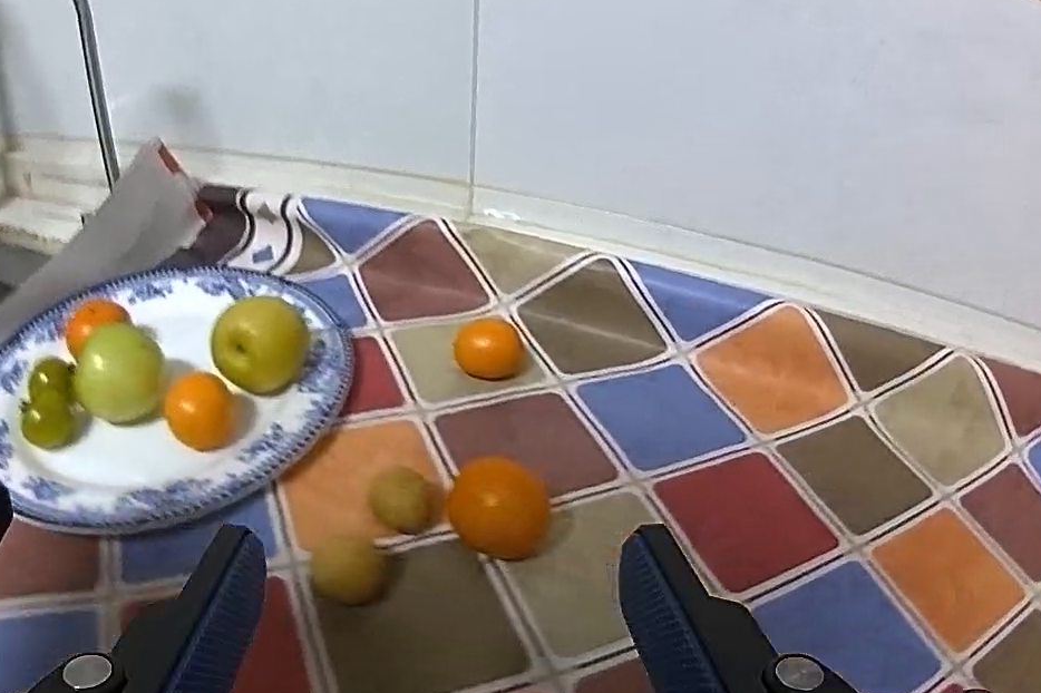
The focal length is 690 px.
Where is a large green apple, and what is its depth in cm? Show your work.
Pixel: (262, 334)
Endpoints: (216, 321), (303, 364)
Size in the image = sqrt((303 - 216)^2 + (364 - 321)^2) = 97 px
Actual size ≈ 4.8 cm
Depth = focal length * actual size / size in the image = 690 * 4.8 / 97 = 34.1 cm
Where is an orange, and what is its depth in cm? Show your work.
Pixel: (497, 506)
Endpoints: (452, 486), (547, 528)
Size in the image = sqrt((547 - 452)^2 + (528 - 486)^2) = 104 px
Actual size ≈ 3.9 cm
Depth = focal length * actual size / size in the image = 690 * 3.9 / 104 = 25.9 cm
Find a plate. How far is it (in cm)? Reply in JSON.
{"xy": [119, 476], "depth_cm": 29.1}
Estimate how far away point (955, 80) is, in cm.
26.2
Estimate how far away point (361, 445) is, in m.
0.317
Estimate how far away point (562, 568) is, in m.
0.260
